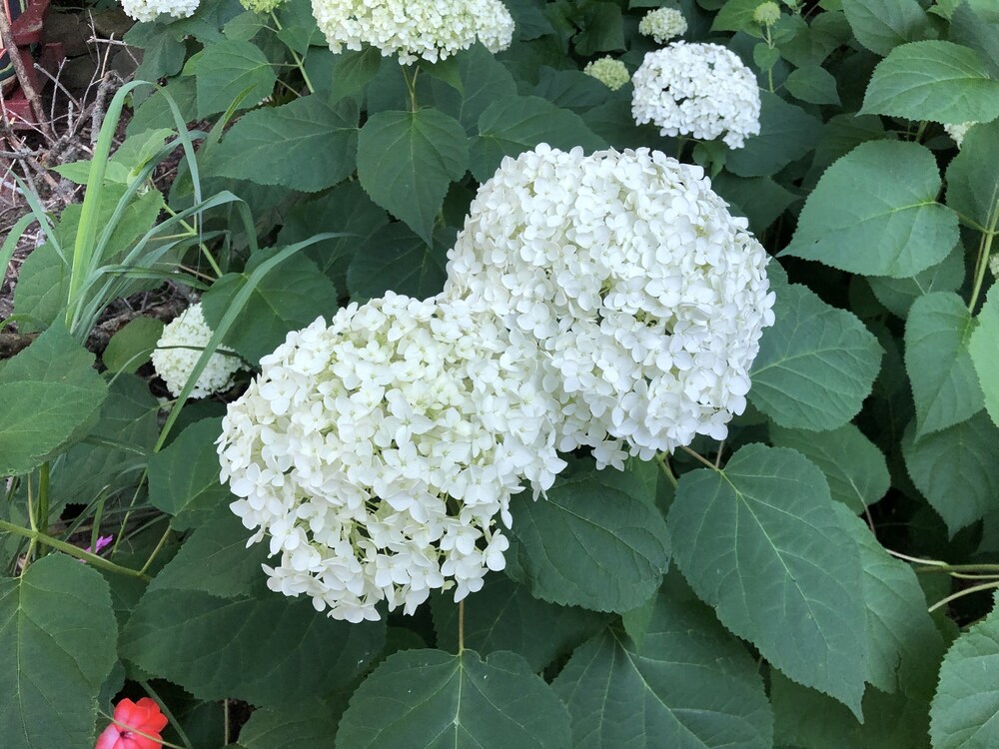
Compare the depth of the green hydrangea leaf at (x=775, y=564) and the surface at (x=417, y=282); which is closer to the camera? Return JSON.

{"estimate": "green hydrangea leaf at (x=775, y=564)"}

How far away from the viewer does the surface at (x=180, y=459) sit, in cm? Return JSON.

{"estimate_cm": 53.0}

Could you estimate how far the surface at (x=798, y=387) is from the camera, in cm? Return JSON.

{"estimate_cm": 55.1}

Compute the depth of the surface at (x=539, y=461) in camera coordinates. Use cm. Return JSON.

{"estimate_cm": 42.0}

